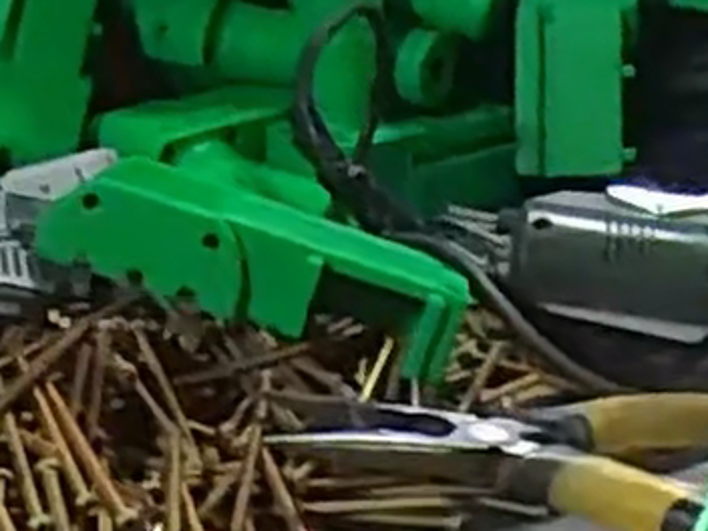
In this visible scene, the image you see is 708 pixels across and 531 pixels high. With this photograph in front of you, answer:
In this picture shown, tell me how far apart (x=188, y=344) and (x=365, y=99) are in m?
0.192

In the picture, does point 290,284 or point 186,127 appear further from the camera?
point 186,127

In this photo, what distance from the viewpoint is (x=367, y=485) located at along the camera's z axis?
1.222 feet

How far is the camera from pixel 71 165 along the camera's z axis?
54.1cm

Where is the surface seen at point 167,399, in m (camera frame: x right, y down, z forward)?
(-0.049, 0.035, 0.382)

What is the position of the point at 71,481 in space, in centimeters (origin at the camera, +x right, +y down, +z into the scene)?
(-6.7, 5.1, 34.5)

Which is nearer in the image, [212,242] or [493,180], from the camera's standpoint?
[212,242]

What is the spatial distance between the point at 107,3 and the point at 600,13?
20.8cm

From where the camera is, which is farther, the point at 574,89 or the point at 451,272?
the point at 574,89

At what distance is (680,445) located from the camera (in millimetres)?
408

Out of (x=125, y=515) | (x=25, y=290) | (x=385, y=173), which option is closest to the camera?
(x=125, y=515)

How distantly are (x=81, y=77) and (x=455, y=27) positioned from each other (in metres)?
0.157

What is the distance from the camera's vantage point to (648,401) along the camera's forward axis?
1.326ft

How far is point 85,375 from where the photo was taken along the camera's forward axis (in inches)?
15.03

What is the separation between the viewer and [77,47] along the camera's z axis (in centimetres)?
61.0

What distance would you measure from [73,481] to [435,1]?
1.071 ft

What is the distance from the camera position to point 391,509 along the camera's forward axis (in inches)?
14.60

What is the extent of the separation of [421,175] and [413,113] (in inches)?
1.01

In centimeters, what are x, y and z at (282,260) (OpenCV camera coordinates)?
(-1.9, -0.1, 39.2)

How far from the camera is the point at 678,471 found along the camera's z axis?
407mm

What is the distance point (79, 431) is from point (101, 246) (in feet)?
0.180

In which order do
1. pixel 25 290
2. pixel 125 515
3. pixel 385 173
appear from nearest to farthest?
1. pixel 125 515
2. pixel 25 290
3. pixel 385 173

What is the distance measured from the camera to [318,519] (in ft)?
1.210
